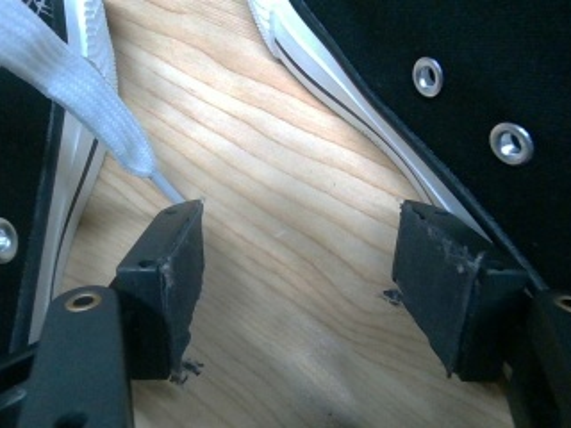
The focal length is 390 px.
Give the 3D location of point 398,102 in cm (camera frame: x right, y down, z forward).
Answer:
(2.6, -2.6, 9.3)

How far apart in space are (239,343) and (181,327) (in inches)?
1.15

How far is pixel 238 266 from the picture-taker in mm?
110

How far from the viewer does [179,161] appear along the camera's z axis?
0.128m

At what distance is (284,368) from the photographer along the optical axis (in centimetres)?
9.7

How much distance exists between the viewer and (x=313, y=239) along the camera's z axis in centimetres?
11.5

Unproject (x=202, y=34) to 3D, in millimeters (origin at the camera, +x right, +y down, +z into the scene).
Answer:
(-35, -76, 161)

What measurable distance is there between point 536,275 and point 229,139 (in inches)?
3.79

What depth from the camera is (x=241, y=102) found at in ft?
0.465

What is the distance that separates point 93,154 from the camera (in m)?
0.116

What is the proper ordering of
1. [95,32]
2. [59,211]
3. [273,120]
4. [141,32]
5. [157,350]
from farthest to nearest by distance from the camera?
[141,32] → [273,120] → [95,32] → [59,211] → [157,350]

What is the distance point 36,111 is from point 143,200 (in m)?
0.041

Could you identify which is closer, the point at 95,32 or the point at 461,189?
the point at 461,189

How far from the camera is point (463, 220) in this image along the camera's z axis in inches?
3.25

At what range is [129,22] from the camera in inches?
6.44

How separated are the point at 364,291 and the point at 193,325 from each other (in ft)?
0.155

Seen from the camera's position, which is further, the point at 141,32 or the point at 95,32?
the point at 141,32
